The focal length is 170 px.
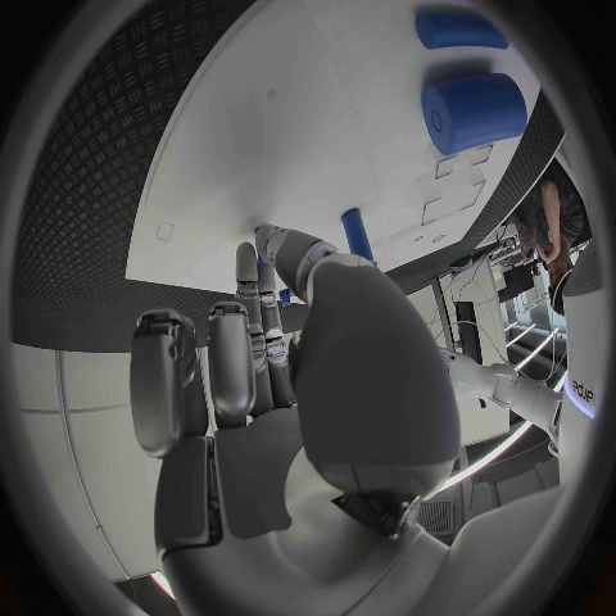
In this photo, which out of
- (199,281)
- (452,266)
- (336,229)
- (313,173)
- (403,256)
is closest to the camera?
(313,173)

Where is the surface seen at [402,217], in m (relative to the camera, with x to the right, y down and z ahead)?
(0.109, -0.080, 0.166)

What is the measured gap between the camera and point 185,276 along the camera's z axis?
17.9 centimetres

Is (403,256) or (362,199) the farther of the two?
(403,256)

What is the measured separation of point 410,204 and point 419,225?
54mm

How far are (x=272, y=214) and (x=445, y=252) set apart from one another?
0.459 metres

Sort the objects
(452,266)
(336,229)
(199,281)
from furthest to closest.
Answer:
(452,266)
(199,281)
(336,229)

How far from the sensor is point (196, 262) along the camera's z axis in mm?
161

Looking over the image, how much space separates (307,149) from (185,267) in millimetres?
159

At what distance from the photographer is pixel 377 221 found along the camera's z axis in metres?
0.166

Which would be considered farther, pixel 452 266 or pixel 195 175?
pixel 452 266

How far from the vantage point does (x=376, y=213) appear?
0.503 ft

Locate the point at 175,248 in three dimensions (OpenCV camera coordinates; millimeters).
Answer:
(-120, -43, 130)

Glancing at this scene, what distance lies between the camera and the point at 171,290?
208 millimetres

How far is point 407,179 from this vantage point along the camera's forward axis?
114 mm

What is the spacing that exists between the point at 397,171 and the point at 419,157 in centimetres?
2.0

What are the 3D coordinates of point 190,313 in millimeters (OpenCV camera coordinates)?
(-239, 13, 314)

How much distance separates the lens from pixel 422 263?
40.2 cm

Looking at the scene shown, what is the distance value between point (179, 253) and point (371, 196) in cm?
18.2

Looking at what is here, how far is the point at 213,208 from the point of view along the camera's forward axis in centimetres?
10.6

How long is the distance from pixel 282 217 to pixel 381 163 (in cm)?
8.4

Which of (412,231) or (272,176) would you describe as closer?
(272,176)

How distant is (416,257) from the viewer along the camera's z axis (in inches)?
12.08
